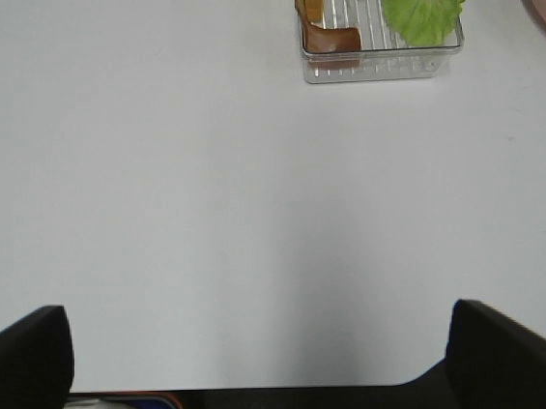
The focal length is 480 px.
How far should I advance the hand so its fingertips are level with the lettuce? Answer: 14 inches.
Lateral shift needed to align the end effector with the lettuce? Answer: Right: 6 inches.
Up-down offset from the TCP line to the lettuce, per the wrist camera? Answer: Up: 3 inches.
